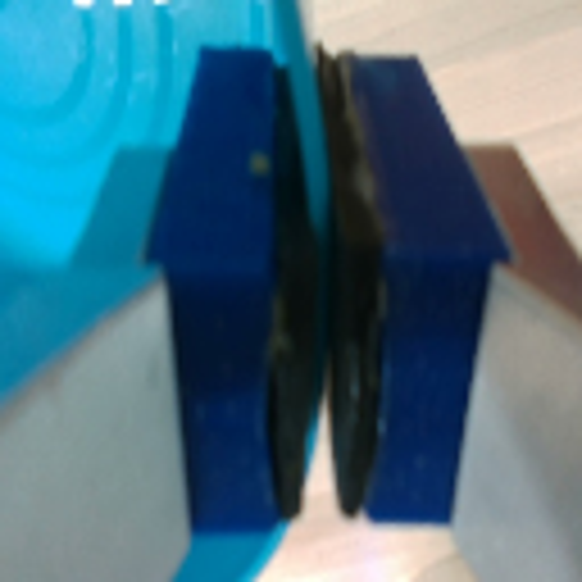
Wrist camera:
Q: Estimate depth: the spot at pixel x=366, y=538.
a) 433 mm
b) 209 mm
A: a) 433 mm
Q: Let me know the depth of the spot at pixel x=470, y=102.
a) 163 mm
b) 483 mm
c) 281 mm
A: c) 281 mm
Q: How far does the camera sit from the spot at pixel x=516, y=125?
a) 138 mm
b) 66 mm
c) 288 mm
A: c) 288 mm
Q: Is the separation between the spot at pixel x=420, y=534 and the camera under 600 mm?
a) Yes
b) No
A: a) Yes
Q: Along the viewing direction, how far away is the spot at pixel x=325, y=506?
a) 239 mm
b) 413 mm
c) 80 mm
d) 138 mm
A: b) 413 mm
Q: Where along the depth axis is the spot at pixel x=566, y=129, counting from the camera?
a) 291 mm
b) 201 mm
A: a) 291 mm
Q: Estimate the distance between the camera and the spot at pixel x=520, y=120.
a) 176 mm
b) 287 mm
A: b) 287 mm
